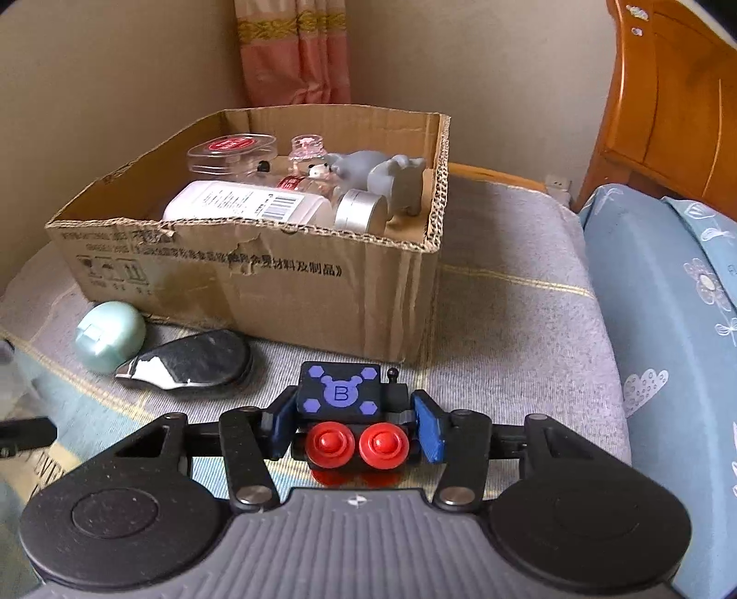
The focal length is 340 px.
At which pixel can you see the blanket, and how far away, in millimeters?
(506,257), 244 millimeters

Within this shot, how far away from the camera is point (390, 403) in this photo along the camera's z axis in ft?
0.422

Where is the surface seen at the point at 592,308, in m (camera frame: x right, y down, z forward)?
(0.173, -0.005, 0.208)

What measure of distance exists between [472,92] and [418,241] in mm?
843

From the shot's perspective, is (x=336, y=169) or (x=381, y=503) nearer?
(x=381, y=503)

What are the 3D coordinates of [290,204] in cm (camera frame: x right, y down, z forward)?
(-2.9, -5.0, 14.7)

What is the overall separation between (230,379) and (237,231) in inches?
2.93

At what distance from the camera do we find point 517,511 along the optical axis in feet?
0.158

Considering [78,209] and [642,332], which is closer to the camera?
[78,209]

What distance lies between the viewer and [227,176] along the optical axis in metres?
0.255

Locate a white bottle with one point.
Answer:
[248,205]

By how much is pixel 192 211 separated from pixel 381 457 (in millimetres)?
137

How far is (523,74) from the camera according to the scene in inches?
27.03

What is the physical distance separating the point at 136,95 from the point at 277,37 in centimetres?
30.3

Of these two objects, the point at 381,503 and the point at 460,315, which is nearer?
the point at 381,503

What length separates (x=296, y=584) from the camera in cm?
3.6

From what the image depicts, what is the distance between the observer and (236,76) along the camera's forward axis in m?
0.626

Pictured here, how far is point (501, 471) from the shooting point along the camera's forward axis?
0.139 meters

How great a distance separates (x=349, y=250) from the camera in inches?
4.97
